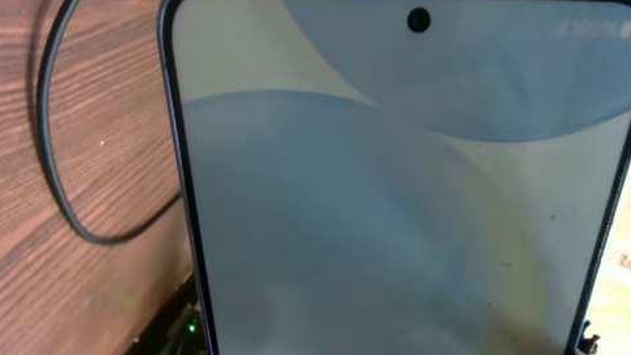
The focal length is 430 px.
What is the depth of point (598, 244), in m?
0.077
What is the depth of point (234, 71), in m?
0.067
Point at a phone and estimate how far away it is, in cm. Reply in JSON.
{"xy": [407, 121], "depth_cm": 7.0}
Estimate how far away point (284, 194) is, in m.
0.076
